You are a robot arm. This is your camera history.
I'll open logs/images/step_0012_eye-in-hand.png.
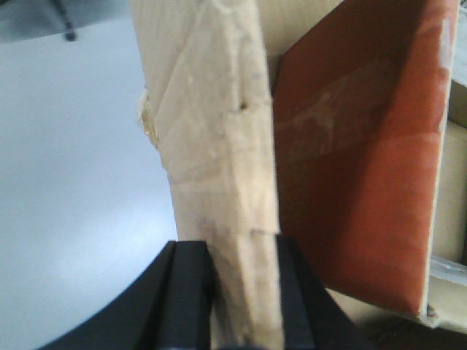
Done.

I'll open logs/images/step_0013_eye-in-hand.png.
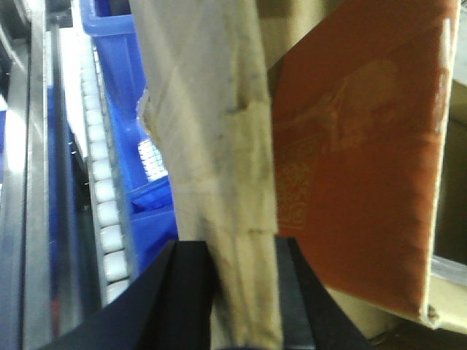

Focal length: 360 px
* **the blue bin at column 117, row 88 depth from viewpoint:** 21 inches.
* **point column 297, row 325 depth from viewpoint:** 3 inches.
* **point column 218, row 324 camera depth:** 4 inches.
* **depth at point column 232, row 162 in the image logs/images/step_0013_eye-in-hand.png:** 3 inches.
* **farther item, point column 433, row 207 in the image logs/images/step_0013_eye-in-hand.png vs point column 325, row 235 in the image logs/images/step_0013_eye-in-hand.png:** Point column 325, row 235 in the image logs/images/step_0013_eye-in-hand.png.
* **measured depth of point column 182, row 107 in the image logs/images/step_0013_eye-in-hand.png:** 5 inches.
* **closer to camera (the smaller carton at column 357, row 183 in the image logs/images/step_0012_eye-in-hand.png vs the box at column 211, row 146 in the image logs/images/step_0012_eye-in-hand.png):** The box.
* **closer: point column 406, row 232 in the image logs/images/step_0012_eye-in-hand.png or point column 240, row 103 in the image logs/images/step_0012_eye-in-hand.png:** Point column 240, row 103 in the image logs/images/step_0012_eye-in-hand.png.
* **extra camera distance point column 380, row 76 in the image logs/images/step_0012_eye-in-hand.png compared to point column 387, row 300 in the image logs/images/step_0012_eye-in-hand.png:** 1 inch.
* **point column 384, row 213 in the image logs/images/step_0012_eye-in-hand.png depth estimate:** 6 inches.
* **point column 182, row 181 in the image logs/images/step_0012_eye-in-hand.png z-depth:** 7 inches.
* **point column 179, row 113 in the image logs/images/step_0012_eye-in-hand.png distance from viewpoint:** 6 inches.
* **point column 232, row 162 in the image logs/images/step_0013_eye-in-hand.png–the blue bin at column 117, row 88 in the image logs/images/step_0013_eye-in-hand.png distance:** 19 inches.
